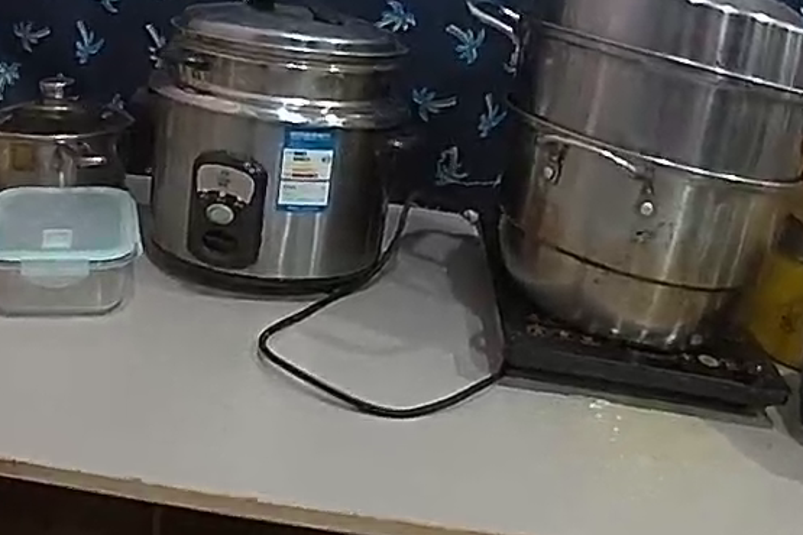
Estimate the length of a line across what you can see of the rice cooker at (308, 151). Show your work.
Real span ≈ 24.0 cm
Endpoints: (152, 139), (398, 159)
Span in the image = √((398 − 152)² + (159 − 139)²) = 247 px
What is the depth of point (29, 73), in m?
1.12
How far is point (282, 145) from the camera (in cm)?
77.9
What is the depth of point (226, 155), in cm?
78.7
